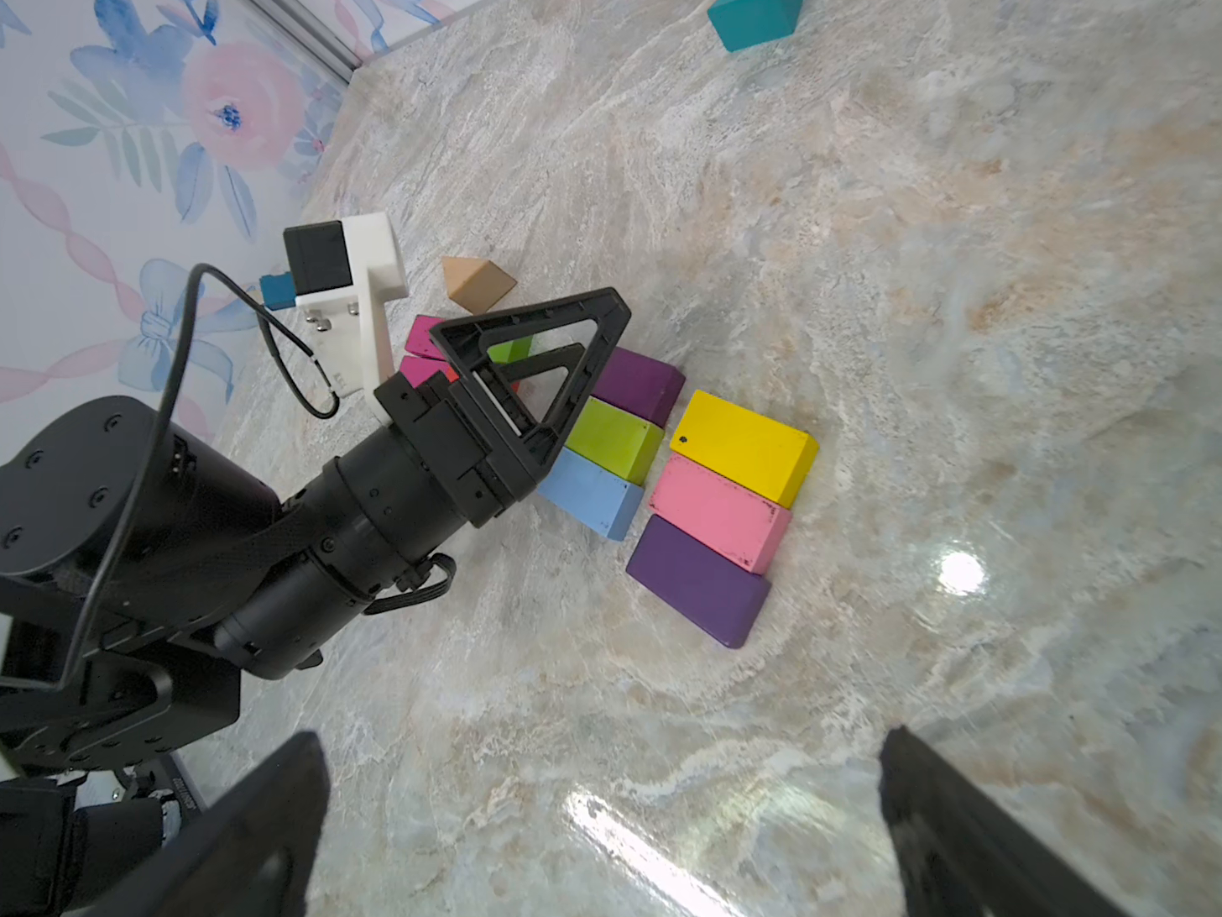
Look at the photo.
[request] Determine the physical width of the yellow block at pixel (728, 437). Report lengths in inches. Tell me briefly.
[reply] The span of the yellow block at pixel (728, 437) from edge to edge is 1.2in.
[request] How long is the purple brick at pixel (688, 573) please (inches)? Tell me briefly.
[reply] Tip to tip, the purple brick at pixel (688, 573) measures about 2.4in.
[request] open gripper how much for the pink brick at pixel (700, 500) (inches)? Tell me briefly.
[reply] The span of the pink brick at pixel (700, 500) from edge to edge is 1.1in.
